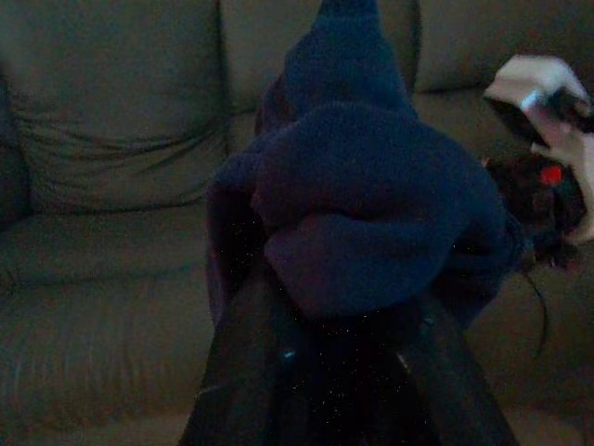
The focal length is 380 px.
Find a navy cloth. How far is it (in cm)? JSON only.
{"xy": [368, 209], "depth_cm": 6.1}
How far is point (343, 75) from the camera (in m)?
0.08
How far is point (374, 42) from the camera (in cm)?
8.7
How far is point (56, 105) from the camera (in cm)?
83.1
